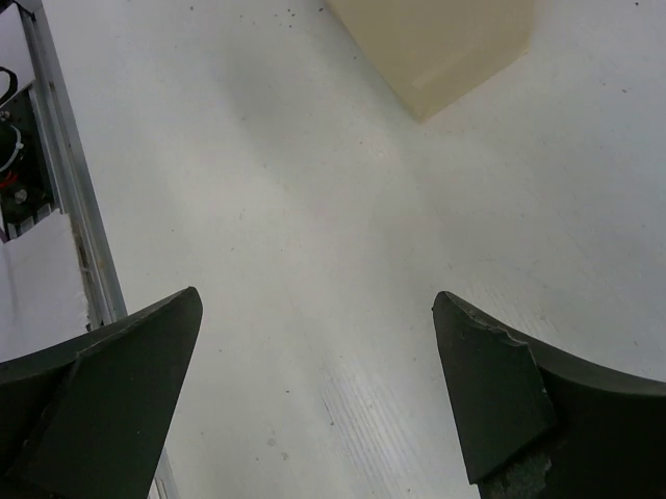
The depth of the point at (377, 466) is 30.3cm.
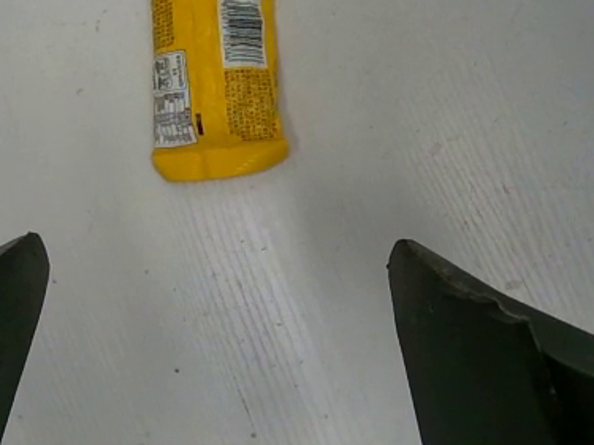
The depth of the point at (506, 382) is 9.1cm.
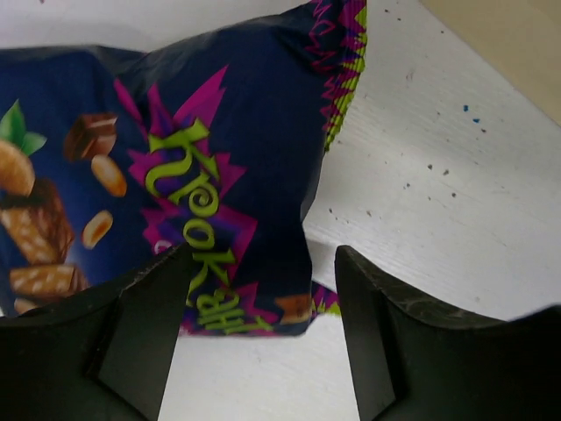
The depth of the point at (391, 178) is 20.4cm.
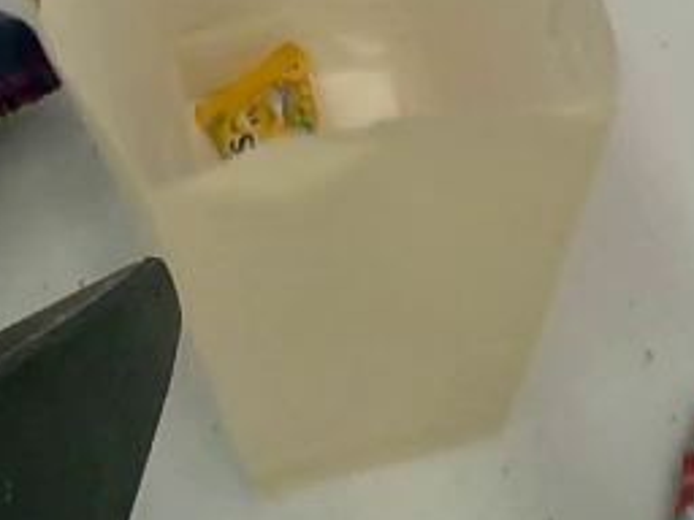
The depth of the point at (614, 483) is 47.1cm.
